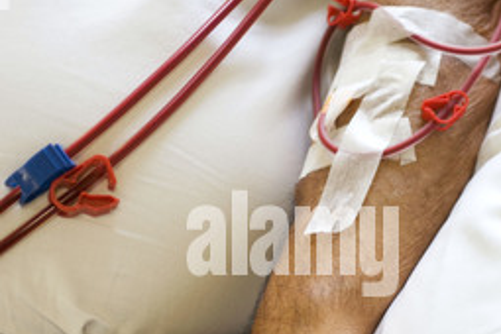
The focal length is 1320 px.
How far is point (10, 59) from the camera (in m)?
0.733
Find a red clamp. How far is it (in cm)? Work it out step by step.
Position in the image: (79, 185)
Edge pixels: (55, 207), (112, 171)
Size in pixels = √((112 - 55)² + (207 - 171)²) = 67 px
True size ≈ 3.7 cm
Distance from the camera = focal length × true size / size in pixels = 1320 × 3.7 / 67 = 72.9 cm
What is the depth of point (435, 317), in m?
0.660
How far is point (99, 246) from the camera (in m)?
0.730
